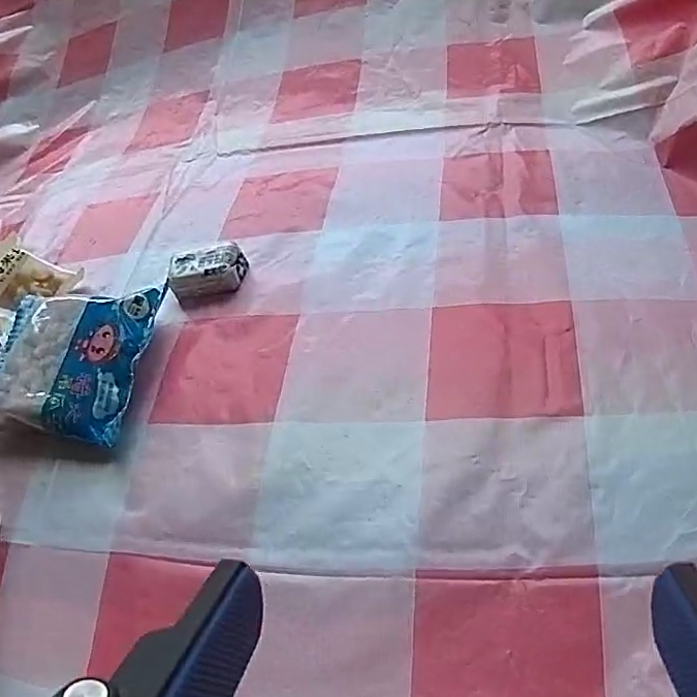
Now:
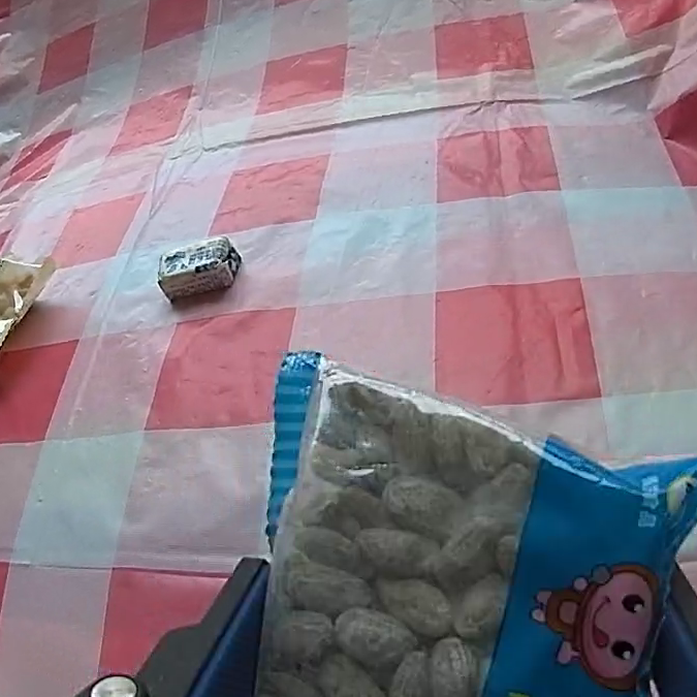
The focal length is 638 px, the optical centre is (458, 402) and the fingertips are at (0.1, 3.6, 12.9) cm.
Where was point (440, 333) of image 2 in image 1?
[433, 347]
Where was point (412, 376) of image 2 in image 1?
[404, 386]
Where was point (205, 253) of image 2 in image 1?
[215, 257]
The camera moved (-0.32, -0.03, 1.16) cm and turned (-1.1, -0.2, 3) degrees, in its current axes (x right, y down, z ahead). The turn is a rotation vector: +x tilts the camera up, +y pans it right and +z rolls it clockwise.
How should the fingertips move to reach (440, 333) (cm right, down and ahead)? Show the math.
In image 1: (433, 347)
Lens distortion: small
Without the rotation = (433, 347) rotated by (1.1, 0.2, -3) degrees = (432, 336)
Parallax in x = 432 - 440 = -8 px, too small to triangulate
Depth by eye: about 23.3 cm
Right of the camera = (x - centre x) * depth / focal length = (440 - 458) * 23.3 / 638 = -0.7 cm
Down from the camera = (y - centre y) * depth / focal length = (333 - 402) * 23.3 / 638 = -2.5 cm
Offset = (right, down, depth) - fingertips = (-0.7, -2.5, 23.3) - (0.1, 3.6, 12.9) = (-0.8, -6.1, 10.4) cm
If I closed now, would that point be between the fingertips? no
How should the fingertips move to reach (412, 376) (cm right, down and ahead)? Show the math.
In image 1: (404, 386)
Lens distortion: small
Without the rotation = (404, 386) rotated by (1.1, 0.2, -3) degrees = (405, 377)
Parallax in x = 405 - 412 = -7 px, too small to triangulate
Depth by eye: about 22.3 cm
Right of the camera = (x - centre x) * depth / focal length = (412 - 458) * 22.3 / 638 = -1.6 cm
Down from the camera = (y - centre y) * depth / focal length = (376 - 402) * 22.3 / 638 = -0.9 cm
Offset = (right, down, depth) - fingertips = (-1.6, -0.9, 22.3) - (0.1, 3.6, 12.9) = (-1.7, -4.5, 9.4) cm
If I closed now, would that point be between the fingertips? no
